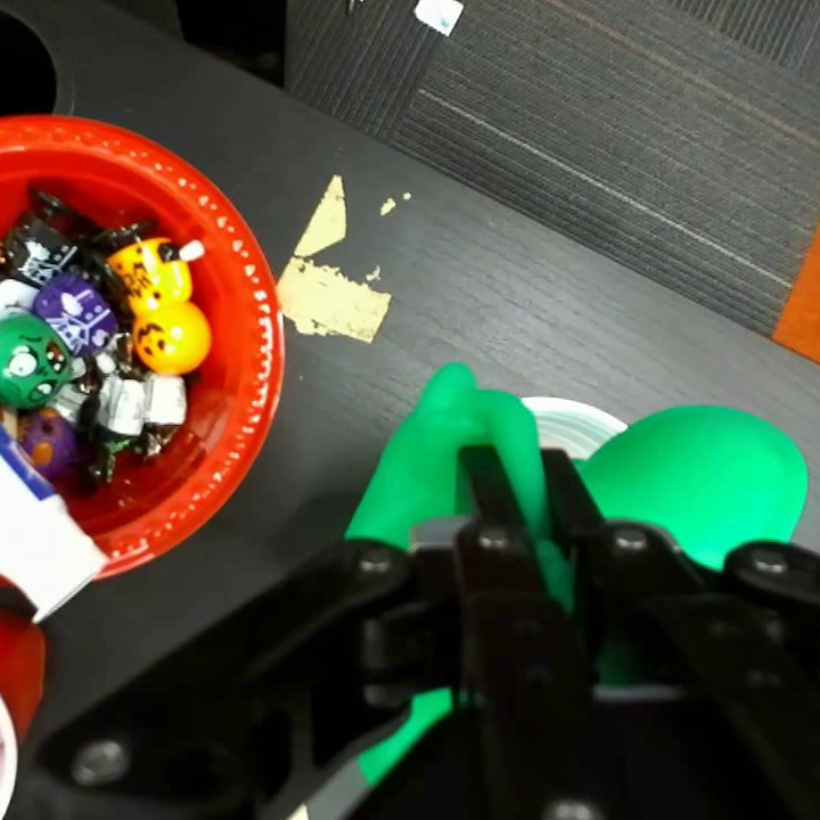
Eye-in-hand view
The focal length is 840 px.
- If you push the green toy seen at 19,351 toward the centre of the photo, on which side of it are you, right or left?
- Left.
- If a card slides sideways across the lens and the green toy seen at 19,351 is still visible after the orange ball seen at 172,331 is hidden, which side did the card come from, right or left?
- Right.
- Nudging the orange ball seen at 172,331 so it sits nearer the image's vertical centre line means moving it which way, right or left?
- Right.
